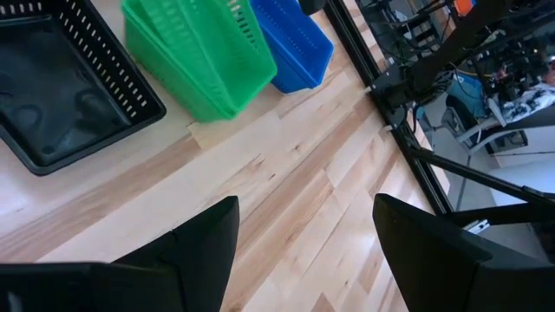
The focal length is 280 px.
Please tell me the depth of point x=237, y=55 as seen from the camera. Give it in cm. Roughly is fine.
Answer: around 39 cm
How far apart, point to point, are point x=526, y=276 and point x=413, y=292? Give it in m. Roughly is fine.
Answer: around 0.04 m
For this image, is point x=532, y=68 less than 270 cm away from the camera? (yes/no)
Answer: yes
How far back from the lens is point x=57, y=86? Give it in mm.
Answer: around 258 mm
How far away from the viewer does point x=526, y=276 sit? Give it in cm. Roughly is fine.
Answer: around 5 cm
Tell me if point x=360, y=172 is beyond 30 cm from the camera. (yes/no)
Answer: yes
